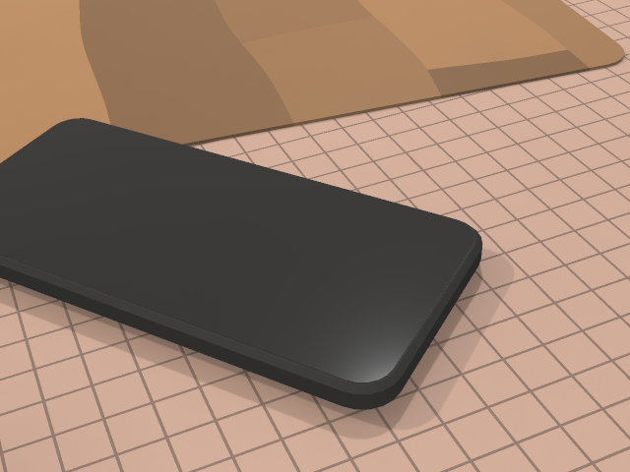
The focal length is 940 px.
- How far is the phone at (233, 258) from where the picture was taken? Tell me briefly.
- Roughly 9.7 inches from the viewpoint.
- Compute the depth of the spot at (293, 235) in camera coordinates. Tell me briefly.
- 10.0 inches.
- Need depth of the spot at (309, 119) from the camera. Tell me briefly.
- I'd estimate 12.5 inches.
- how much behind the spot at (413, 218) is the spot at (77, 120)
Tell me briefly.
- By about 1.9 inches.
